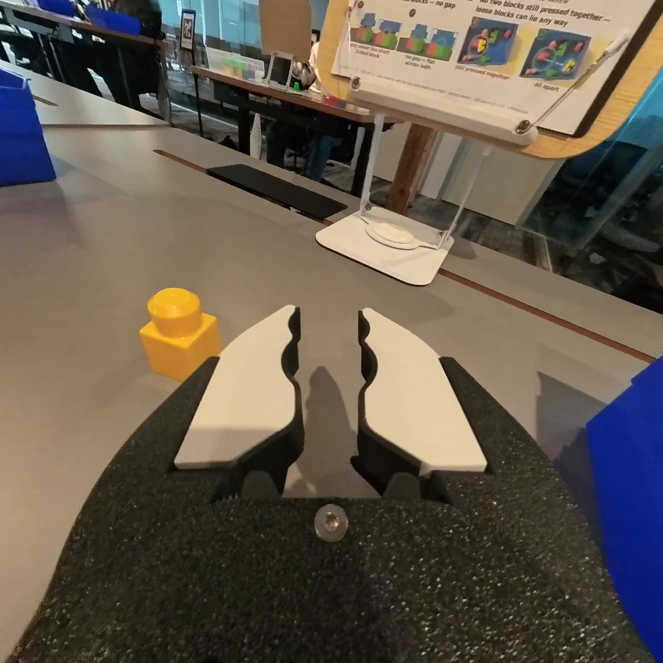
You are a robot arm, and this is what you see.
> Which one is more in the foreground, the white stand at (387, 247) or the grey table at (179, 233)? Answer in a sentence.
For the white stand at (387, 247) versus the grey table at (179, 233), closer to the camera is the grey table.
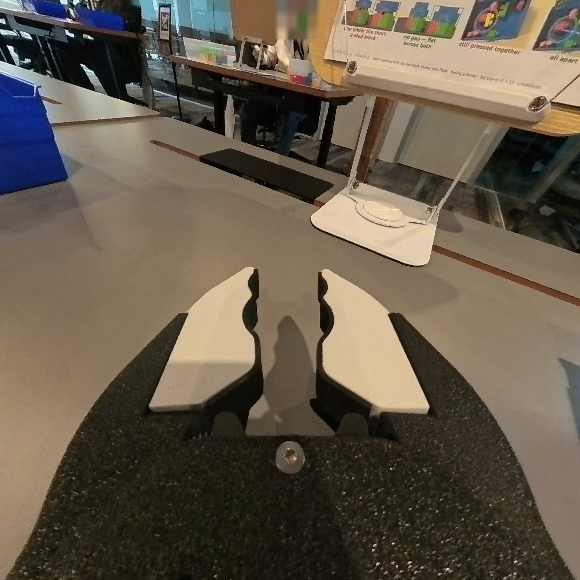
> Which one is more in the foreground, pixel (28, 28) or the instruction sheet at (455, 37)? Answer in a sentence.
For pixel (28, 28) versus the instruction sheet at (455, 37), closer to the camera is the instruction sheet at (455, 37).
